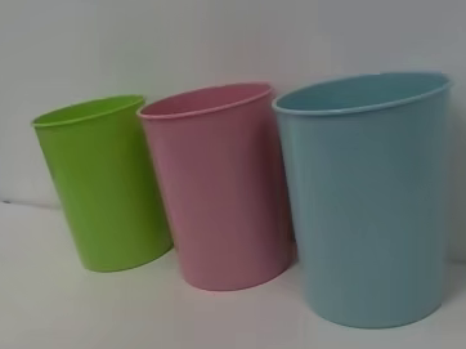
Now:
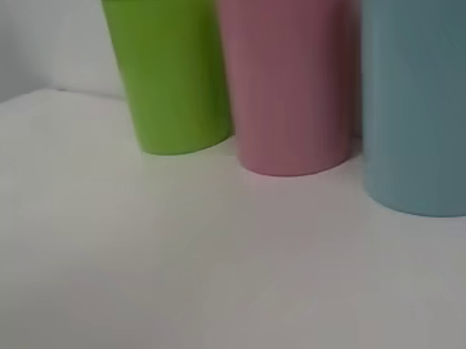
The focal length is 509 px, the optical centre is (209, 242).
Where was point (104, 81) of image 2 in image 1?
[48, 194]
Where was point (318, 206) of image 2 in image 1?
[260, 324]
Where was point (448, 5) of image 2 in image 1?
[357, 136]
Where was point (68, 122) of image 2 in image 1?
[12, 239]
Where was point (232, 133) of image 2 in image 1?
[174, 246]
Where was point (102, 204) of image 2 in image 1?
[40, 333]
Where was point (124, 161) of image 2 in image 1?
[65, 281]
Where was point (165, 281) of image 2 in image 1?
out of view
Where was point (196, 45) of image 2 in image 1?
[130, 166]
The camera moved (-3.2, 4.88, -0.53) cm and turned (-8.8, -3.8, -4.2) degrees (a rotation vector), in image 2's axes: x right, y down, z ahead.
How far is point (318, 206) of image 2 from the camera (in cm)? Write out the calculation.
In image 1: (260, 324)
Lens distortion: small
Without the rotation = (260, 324) rotated by (8.8, 3.8, 4.2) degrees = (290, 250)
Parallax in y = 250 - 206 = 44 px
Pixels from centre = 250 - 242 = 8 px
Depth = (focal length · move down - pixels from centre · move ahead) / parallax = (509 · 4.88 - 8 · (-0.53)) / 44 = (2483.92 - (-4.24)) / 44 = 2488.16 / 44 = 56.5 cm
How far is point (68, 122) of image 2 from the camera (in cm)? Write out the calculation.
In image 1: (12, 239)
Lens distortion: small
Without the rotation = (12, 239) rotated by (8.8, 3.8, 4.2) degrees = (51, 148)
Parallax in y = 148 - 122 = 26 px
Pixels from centre = 148 - 242 = -94 px
Depth = (focal length · move down - pixels from centre · move ahead) / parallax = (509 · 4.88 - (-94) · (-0.53)) / 26 = (2483.92 - 49.82) / 26 = 2434.1 / 26 = 93.6 cm
